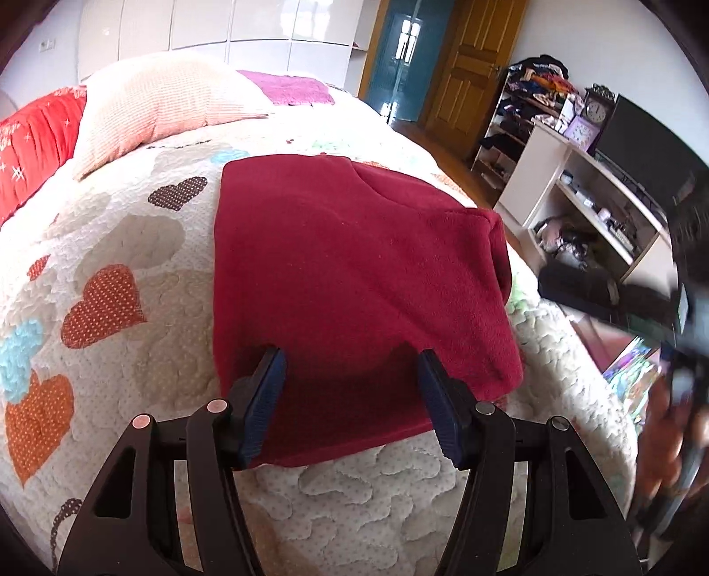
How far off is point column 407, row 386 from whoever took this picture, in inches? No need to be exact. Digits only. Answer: 5
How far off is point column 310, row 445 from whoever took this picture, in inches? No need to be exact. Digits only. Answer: 4
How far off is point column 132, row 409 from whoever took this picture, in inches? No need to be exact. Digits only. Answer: 5
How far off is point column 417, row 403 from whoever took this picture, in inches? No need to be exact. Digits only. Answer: 5
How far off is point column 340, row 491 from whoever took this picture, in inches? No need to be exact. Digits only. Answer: 5
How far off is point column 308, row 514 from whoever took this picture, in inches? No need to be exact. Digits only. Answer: 4
